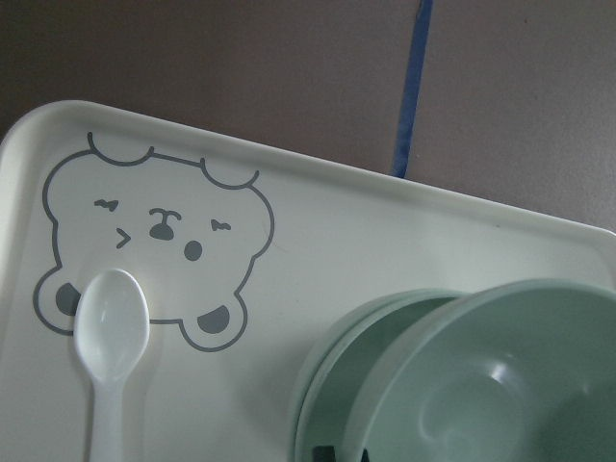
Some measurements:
the spot at (298, 52) depth from viewpoint:
0.250 m
the spot at (570, 313) or the spot at (303, 192) nearer camera:
the spot at (570, 313)
depth to the spot at (287, 244):
0.245 m
depth reading for the spot at (450, 426):
0.194 m
distance from camera to the spot at (101, 291):
0.211 m
